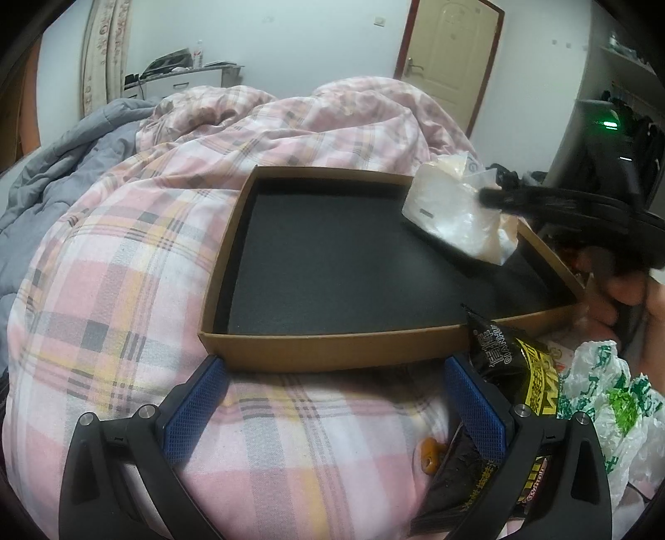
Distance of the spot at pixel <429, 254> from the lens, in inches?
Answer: Maybe 8.2 inches.
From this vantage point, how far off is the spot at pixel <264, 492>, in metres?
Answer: I'd say 0.065 metres.
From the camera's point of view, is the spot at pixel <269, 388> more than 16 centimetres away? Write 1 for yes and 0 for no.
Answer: 0
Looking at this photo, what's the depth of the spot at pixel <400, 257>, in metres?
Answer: Roughly 0.198 metres from the viewpoint.
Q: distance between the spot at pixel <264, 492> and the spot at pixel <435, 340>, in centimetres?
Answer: My estimate is 10.4 centimetres.
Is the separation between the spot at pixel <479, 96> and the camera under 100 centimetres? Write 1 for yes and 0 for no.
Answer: 0
